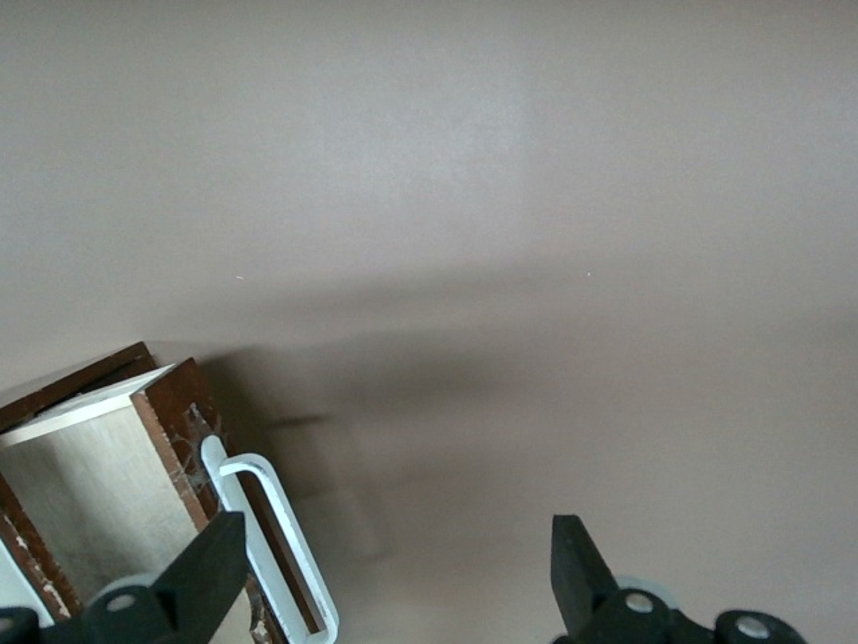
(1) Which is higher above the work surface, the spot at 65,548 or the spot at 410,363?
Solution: the spot at 65,548
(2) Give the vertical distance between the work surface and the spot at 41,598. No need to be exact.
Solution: approx. 21 cm
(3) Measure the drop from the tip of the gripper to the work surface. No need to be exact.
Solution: approx. 35 cm
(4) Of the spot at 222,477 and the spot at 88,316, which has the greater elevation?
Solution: the spot at 222,477
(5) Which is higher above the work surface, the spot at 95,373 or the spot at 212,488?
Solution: the spot at 212,488
